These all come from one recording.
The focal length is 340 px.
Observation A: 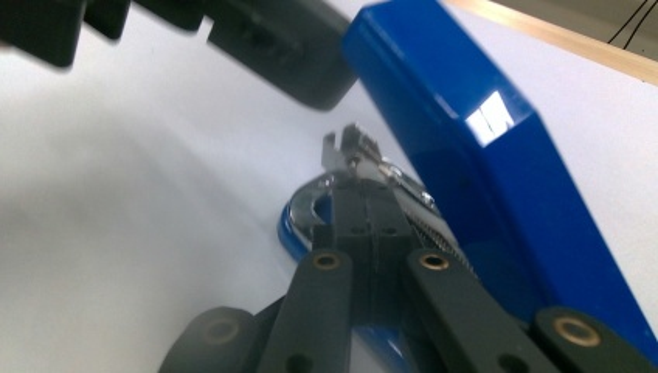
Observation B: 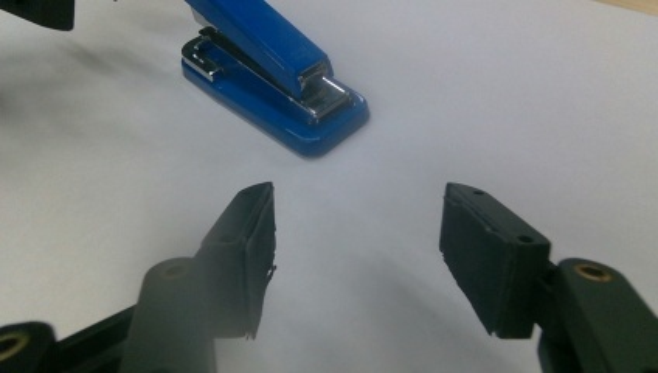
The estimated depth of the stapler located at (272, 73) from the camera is 0.173 meters.
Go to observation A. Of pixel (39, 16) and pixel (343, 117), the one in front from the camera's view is pixel (39, 16).
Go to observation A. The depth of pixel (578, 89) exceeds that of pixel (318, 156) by 0.048 meters.
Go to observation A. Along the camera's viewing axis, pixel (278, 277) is 0.125 meters out.
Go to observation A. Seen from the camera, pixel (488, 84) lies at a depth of 0.077 meters.
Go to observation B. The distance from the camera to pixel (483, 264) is 0.077 meters.
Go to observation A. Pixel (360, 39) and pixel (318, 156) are 0.094 meters apart.
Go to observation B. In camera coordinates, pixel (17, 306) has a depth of 0.135 meters.
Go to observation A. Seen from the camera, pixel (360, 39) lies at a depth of 0.079 meters.
